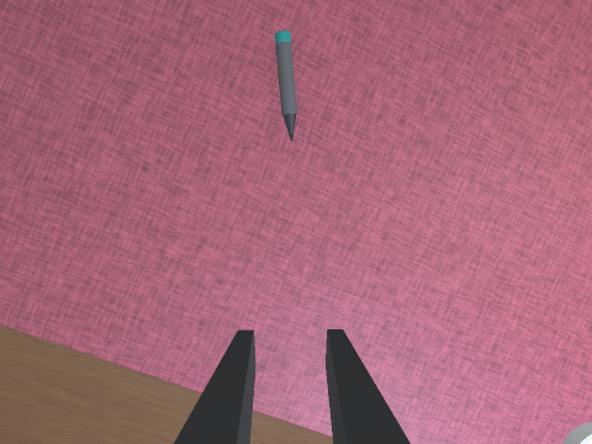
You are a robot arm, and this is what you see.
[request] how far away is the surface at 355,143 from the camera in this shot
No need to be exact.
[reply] ~0.42 m.
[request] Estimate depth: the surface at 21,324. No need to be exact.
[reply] ~0.37 m.
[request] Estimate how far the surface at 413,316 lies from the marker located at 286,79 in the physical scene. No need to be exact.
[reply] ~0.29 m.
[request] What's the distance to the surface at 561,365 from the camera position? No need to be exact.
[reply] ~0.48 m.
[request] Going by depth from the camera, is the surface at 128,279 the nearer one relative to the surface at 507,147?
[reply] Yes.
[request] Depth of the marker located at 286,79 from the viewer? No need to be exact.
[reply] ~0.38 m.
